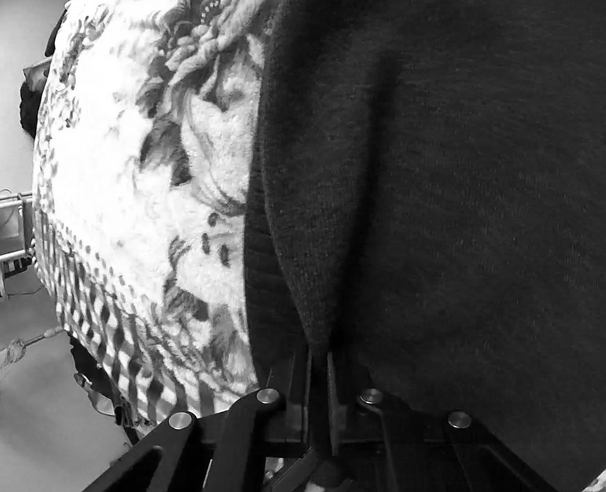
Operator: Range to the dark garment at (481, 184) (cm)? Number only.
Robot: 7.2
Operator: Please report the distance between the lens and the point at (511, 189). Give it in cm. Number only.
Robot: 6.8
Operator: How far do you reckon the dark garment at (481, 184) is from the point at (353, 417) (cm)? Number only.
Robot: 7.3
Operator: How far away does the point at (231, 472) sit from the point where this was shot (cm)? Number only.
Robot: 3.7
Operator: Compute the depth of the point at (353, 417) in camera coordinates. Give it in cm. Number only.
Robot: 5.5
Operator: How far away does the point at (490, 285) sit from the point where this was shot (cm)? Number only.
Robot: 7.4
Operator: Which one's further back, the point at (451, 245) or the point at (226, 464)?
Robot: point at (451, 245)
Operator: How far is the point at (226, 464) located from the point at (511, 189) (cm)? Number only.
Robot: 10.1
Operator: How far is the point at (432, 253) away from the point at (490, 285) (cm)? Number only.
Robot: 2.2
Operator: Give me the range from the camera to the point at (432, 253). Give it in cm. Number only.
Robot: 8.0
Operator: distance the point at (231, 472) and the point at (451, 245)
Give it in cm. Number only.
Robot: 8.1
